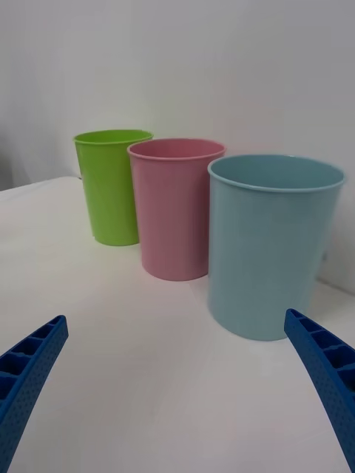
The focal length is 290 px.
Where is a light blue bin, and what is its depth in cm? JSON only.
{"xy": [271, 244], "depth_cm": 33.1}
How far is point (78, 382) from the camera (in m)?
0.351
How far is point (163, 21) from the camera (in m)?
0.564
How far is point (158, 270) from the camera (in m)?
0.532
